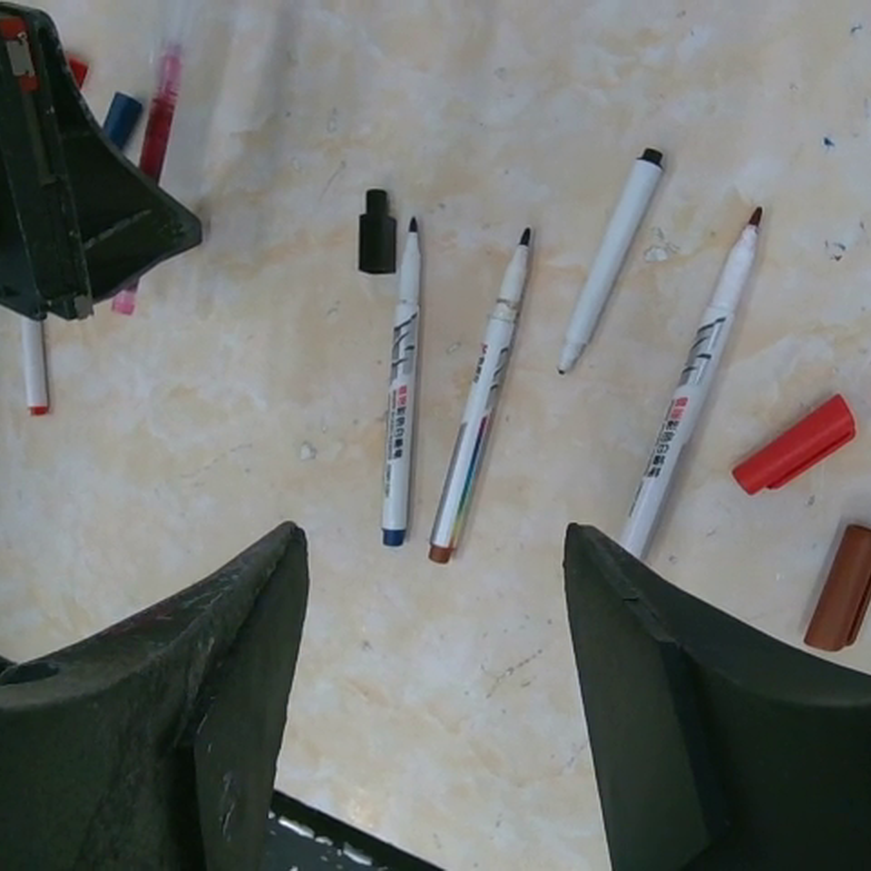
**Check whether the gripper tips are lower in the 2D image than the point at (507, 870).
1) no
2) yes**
1

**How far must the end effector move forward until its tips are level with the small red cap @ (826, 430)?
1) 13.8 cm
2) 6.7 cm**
2

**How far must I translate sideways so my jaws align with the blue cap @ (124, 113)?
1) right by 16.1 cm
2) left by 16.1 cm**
2

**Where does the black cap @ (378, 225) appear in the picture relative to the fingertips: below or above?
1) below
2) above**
2

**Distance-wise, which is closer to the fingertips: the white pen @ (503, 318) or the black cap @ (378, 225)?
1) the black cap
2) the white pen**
2

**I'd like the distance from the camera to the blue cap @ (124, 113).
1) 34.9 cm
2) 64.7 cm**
1

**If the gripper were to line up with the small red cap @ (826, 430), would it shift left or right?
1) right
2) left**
1

